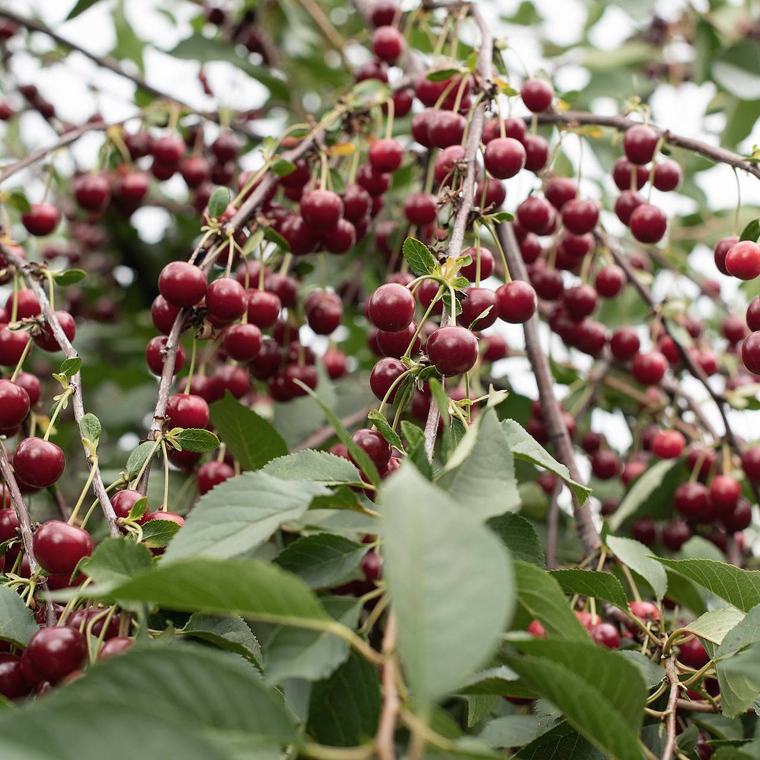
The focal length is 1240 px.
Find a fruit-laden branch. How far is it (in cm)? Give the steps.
Position in the image: (466, 192)
Edges: (428, 458), (482, 16)
Apparent size = sqrt((482 - 428)**2 + (458 - 16)**2) = 445 px
True size ~ 18.0 cm
Distance = focal length * true size / apparent size = 1240 * 18.0 / 445 = 50.2 cm
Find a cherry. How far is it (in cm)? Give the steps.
Position in the image: (56, 652)
Edges: (29, 665), (84, 637)
Apparent size = sqrt((84 - 29)**2 + (665 - 637)**2) = 62 px
True size ~ 1.9 cm
Distance = focal length * true size / apparent size = 1240 * 1.9 / 62 = 38.0 cm
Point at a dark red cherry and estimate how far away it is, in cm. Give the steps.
Position in the image: (38, 462)
Edges: (16, 450), (61, 474)
Apparent size = sqrt((61 - 16)**2 + (474 - 450)**2) = 51 px
True size ~ 1.9 cm
Distance = focal length * true size / apparent size = 1240 * 1.9 / 51 = 46.2 cm
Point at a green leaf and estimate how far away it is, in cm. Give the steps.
Position in the image: (441, 584)
Edges: (413, 468), (459, 683)
Apparent size = sqrt((459 - 413)**2 + (683 - 468)**2) = 220 px
True size ~ 5.6 cm
Distance = focal length * true size / apparent size = 1240 * 5.6 / 220 = 31.6 cm
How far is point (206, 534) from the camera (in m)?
0.376
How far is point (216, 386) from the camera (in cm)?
59.4
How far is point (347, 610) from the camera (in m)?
0.373
